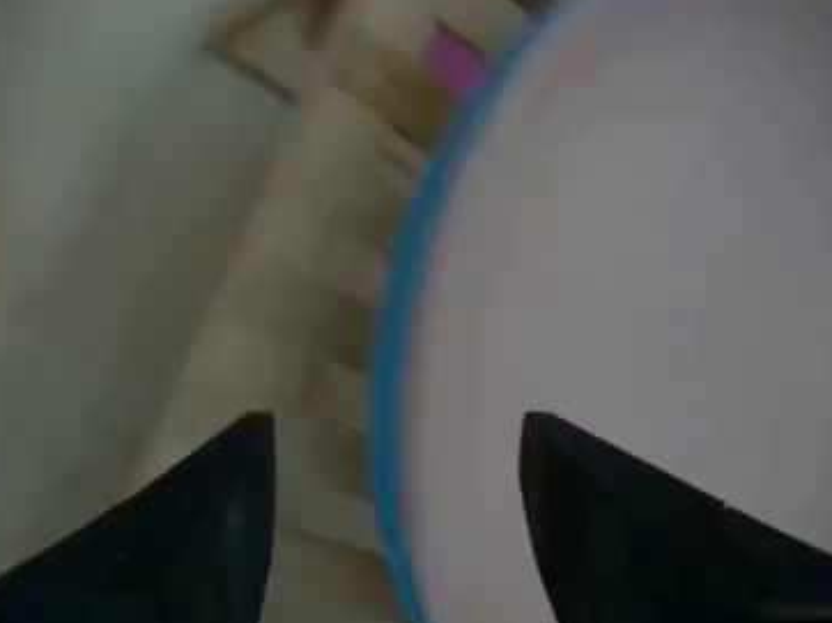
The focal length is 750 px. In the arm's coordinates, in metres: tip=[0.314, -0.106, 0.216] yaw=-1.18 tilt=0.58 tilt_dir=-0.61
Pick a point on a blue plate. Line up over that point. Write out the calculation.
Blue plate: pixel (391, 398)
Going straight down, the gripper lands at: (104, 349)
Error right in the picture: about 0.011 m
Error up in the picture: about 0.004 m
Picture right, in the arm's axes = (cos(yaw), sin(yaw)) = (cos(-1.18), sin(-1.18)) = (0.381, -0.925)
Picture up, in the arm's axes = (-sin(yaw), cos(yaw)) = (0.925, 0.381)
Move = error right * picture right + error up * picture up = 0.011 * (0.381, -0.925) + 0.004 * (0.925, 0.381) = (0.008, -0.009) m
Target = tip + move = (0.314, -0.106) + (0.008, -0.009) = (0.322, -0.115) m
Distance to move = sqrt(0.008^2 + (-0.009)^2) = 0.012 m
Lined up before the move (within 0.02 m)? 0.012 < 0.02, so yes
